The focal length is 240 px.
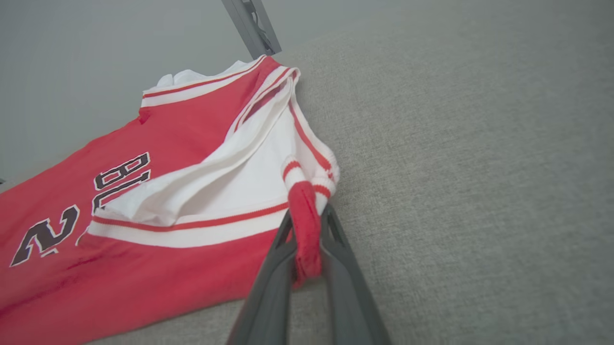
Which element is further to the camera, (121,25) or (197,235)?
(121,25)

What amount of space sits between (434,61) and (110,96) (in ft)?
2.28

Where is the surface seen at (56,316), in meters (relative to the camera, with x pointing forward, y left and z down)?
(0.118, 0.132, 0.066)

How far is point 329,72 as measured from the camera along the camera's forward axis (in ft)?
0.61

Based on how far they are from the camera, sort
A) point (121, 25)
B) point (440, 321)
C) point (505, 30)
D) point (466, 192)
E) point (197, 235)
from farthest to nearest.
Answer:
1. point (121, 25)
2. point (505, 30)
3. point (197, 235)
4. point (466, 192)
5. point (440, 321)

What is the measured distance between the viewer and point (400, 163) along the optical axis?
11.7cm

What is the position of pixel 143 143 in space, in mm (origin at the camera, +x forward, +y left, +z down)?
(221, 154, -46)

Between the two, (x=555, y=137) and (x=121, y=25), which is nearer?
(x=555, y=137)

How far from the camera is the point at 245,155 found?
142 millimetres

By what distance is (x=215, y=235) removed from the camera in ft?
0.39

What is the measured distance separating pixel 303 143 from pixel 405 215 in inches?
2.51

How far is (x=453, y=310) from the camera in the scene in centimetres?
7.9

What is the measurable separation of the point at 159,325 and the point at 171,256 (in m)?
0.03

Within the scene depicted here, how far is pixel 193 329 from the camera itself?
102 mm

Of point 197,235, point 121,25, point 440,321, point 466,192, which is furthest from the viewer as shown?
point 121,25

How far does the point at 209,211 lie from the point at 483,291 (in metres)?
0.13

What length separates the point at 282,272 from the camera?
0.07 m

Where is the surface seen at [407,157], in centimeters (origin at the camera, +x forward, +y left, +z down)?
(11.8, -5.0, -1.7)

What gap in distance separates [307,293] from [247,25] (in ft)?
1.80

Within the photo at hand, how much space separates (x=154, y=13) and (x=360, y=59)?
48.5 cm

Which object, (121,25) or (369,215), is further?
(121,25)

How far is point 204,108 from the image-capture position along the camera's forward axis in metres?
0.22

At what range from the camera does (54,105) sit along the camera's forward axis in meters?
0.55
